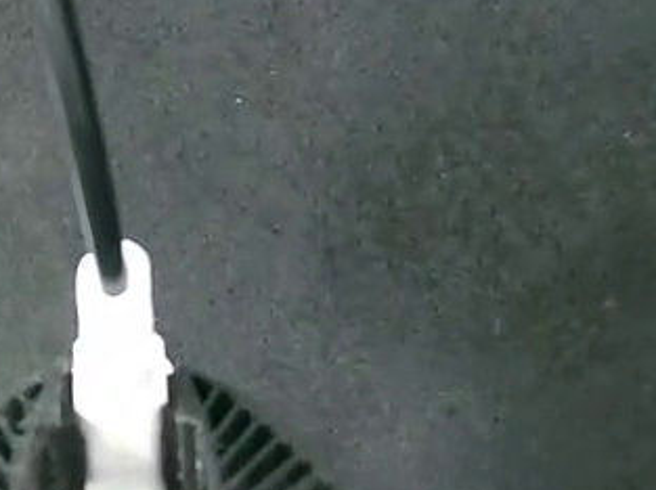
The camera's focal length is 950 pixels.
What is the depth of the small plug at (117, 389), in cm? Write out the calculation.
Real span: about 1.3 cm
Edges: (72, 389), (168, 389)
Apparent span = 168 - 72 = 96 px
Depth = focal length * real span / apparent span = 950 * 1.3 / 96 = 12.9 cm
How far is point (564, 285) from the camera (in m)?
0.173
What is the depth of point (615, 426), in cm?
16.6
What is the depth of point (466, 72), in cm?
18.6
